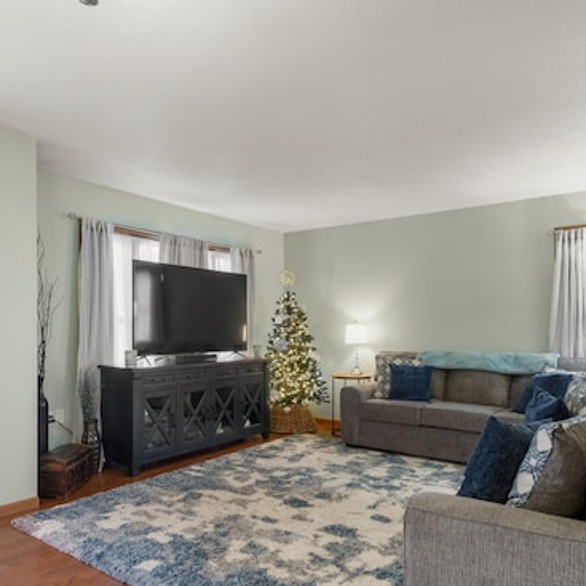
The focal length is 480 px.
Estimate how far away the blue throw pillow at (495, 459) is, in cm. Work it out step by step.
Opposite edges: (512, 419), (479, 500)
True size ≈ 30.5 cm
Size in the image = √((512 - 479)² + (500 - 419)²) = 87 px
Distance = focal length × true size / size in the image = 480 × 30.5 / 87 = 168.3 cm
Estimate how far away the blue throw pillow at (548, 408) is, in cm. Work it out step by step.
Opposite edges: (524, 413), (568, 413)
True size ≈ 22.6 cm
Size in the image = 568 - 524 = 44 px
Distance = focal length × true size / size in the image = 480 × 22.6 / 44 = 246.5 cm
